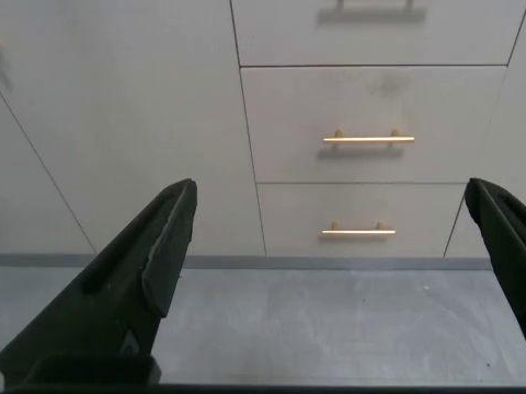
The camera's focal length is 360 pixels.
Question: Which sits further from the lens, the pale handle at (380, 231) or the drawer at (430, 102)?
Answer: the pale handle

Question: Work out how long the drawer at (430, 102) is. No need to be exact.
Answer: about 41 cm

